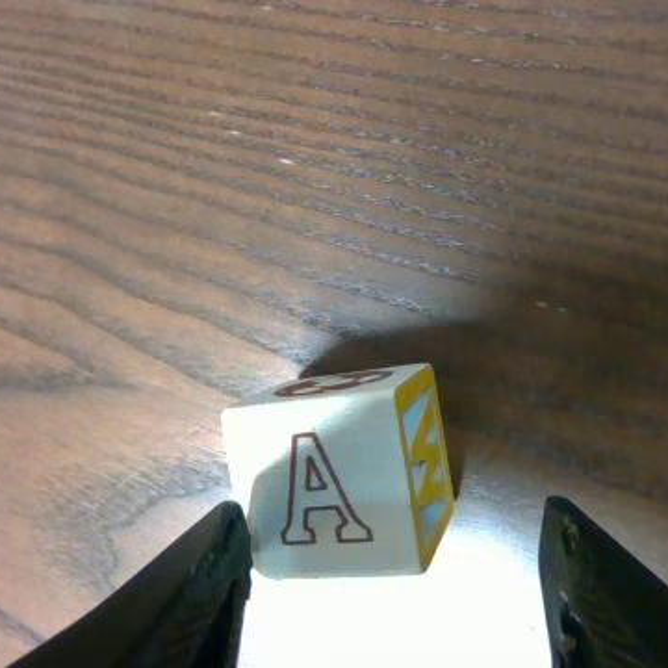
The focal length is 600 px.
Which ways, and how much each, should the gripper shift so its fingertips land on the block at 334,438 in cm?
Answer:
0.7 to the left, then 1.7 up, then 0.7 forward
